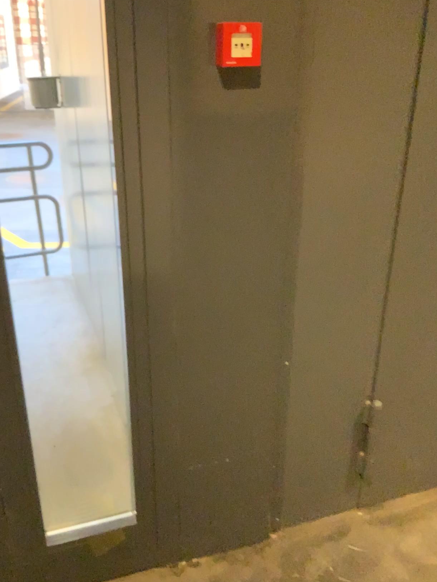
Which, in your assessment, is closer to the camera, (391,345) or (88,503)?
(391,345)

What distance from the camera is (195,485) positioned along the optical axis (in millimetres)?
1716

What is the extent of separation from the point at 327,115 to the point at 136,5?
0.53 metres

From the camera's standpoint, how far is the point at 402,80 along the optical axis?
144 centimetres

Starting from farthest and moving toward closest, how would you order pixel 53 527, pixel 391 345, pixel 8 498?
pixel 53 527 → pixel 391 345 → pixel 8 498

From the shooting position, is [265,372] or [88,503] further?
[88,503]

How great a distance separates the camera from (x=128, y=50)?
1177 mm

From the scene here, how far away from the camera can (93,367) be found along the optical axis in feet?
9.31

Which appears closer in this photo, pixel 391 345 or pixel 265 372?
pixel 265 372

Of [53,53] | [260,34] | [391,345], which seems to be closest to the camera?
[260,34]

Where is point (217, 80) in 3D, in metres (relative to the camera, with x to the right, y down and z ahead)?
(0.00, -0.47, 1.26)

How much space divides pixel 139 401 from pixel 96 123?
7.83 ft

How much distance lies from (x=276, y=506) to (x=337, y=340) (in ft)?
2.00

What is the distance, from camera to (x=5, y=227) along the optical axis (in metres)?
3.56

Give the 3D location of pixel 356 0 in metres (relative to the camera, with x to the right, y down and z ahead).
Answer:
(0.32, -0.67, 1.32)

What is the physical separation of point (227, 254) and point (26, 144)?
7.90 feet

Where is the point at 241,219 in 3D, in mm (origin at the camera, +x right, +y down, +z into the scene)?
(57, -176, 1420)

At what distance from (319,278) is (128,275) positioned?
0.54 meters

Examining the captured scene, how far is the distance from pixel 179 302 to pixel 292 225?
35cm

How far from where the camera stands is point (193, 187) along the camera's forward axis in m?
1.35

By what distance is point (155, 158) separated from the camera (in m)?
1.29

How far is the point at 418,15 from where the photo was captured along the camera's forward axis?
4.55 ft

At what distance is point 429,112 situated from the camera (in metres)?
1.50
